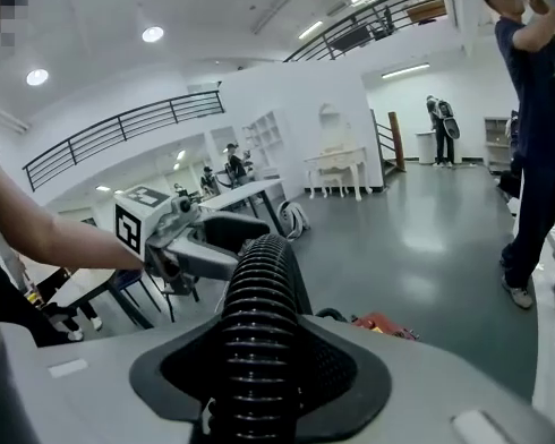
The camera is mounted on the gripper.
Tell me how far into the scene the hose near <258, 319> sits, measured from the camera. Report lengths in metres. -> ~0.07 m
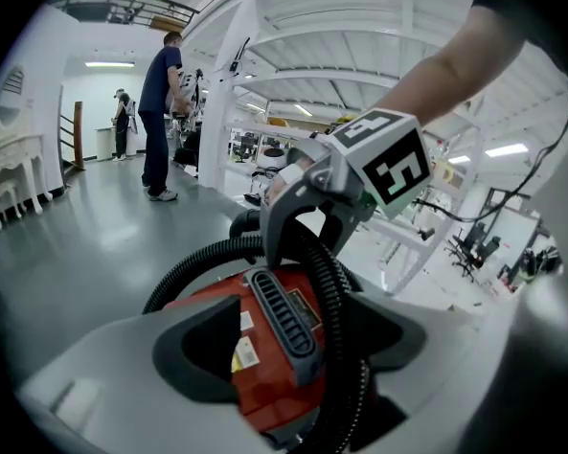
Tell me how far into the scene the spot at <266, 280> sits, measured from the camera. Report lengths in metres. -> ~0.16 m
